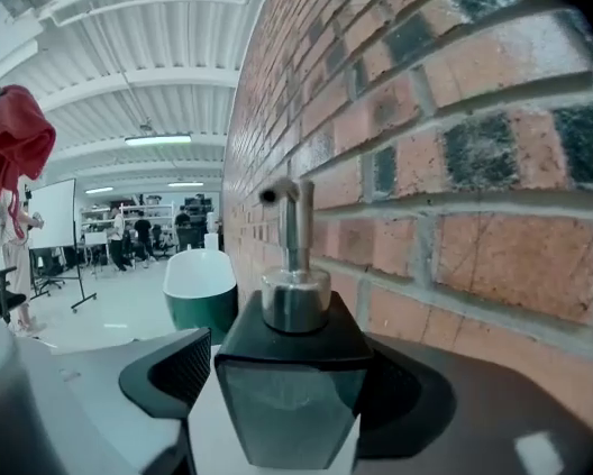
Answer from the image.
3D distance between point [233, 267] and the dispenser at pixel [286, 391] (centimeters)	156.2
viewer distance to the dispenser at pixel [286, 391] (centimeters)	7.0
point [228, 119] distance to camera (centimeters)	262.3
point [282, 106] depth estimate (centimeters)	34.7
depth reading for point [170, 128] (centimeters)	247.7
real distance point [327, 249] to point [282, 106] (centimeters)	35.2
